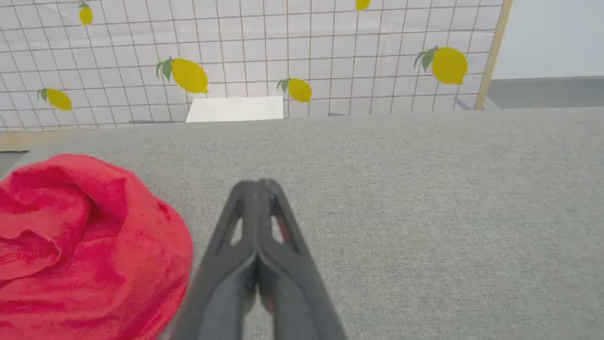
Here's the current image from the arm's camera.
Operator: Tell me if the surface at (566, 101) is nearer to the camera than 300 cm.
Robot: yes
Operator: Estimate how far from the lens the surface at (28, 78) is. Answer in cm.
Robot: 91 cm
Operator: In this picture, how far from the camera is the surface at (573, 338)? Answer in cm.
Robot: 25 cm
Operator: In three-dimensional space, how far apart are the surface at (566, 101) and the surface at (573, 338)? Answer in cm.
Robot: 120 cm
